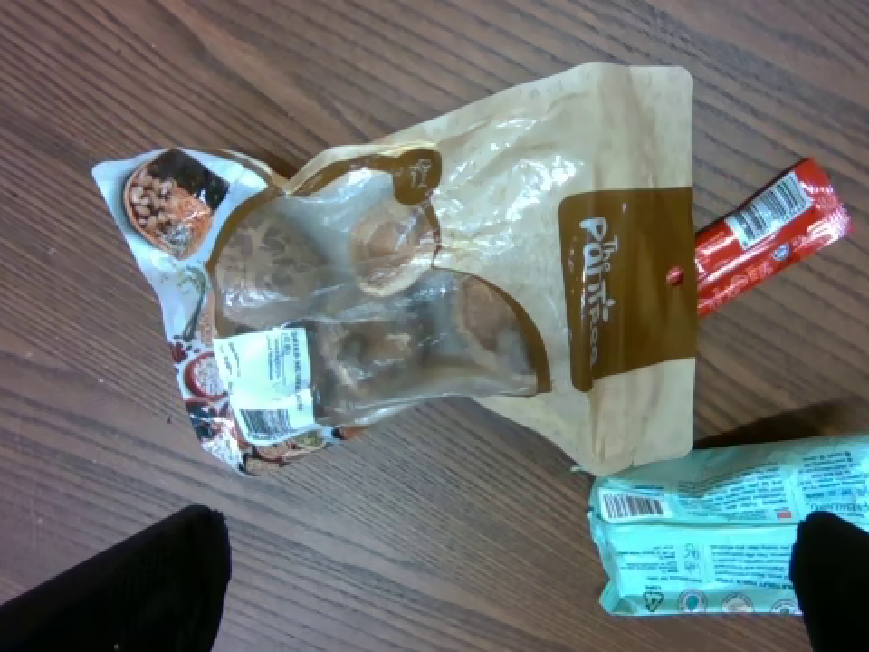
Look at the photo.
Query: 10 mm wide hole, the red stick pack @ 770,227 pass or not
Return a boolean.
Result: False
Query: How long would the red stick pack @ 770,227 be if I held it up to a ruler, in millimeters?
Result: 62 mm.
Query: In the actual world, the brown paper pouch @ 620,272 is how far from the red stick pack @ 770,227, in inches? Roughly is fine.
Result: 3 in.
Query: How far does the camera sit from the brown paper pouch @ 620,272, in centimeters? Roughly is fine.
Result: 21 cm.
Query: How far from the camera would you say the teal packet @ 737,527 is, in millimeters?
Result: 236 mm.
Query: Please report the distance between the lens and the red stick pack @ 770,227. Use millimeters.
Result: 231 mm.
